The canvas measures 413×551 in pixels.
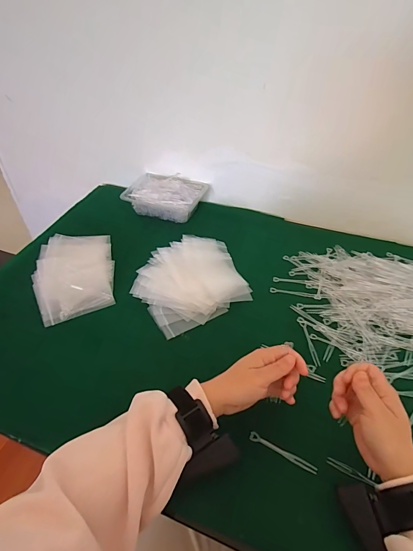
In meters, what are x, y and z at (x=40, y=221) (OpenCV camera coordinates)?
(-0.579, -0.189, 1.177)

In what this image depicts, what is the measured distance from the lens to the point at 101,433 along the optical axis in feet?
1.285

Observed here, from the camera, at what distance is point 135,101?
109.1 cm

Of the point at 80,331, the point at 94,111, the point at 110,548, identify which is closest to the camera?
the point at 110,548

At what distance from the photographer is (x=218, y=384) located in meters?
0.415

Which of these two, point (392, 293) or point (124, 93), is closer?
point (392, 293)

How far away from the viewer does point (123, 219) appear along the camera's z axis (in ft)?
2.695

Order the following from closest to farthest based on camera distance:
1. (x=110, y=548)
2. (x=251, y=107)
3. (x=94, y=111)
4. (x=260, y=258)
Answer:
(x=110, y=548), (x=260, y=258), (x=251, y=107), (x=94, y=111)

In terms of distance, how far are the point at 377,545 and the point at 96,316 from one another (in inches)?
18.92

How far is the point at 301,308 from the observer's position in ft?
1.928

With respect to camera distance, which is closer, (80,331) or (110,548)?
(110,548)

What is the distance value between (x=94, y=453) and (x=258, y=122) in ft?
2.849

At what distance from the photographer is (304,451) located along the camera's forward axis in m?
0.492

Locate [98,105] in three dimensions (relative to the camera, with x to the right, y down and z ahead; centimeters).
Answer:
(-34.4, -54.0, 107.5)

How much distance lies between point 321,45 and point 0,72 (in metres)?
0.797

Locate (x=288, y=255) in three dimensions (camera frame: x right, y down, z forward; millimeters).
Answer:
(168, -41, 690)

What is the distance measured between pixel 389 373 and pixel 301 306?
166mm

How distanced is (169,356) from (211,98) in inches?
32.37

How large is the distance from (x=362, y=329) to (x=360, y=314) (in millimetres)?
29

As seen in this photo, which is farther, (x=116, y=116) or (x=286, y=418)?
(x=116, y=116)

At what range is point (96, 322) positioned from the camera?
58.0cm

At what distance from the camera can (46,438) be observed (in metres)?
0.492

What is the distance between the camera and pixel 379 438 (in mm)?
356
